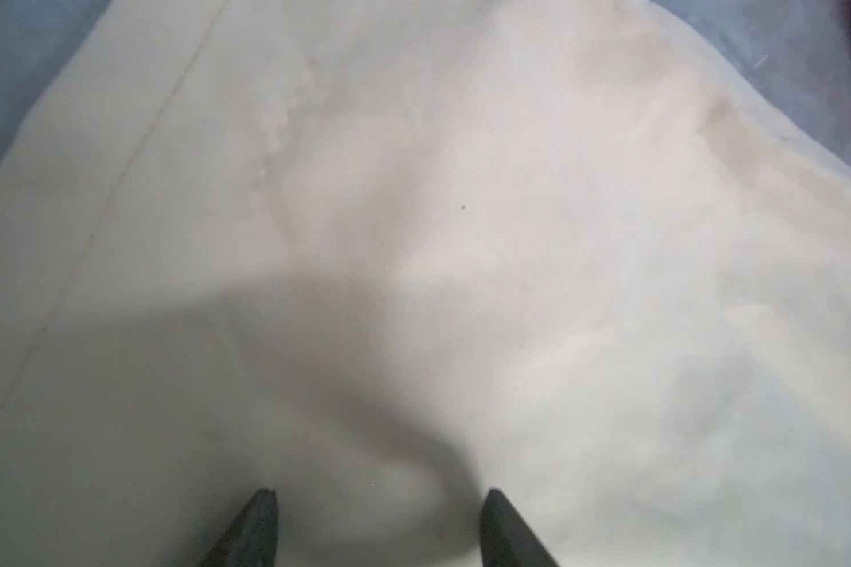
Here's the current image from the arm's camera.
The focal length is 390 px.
> How far from the tips of my gripper is the cloth at (x=397, y=235)?
6.6 centimetres
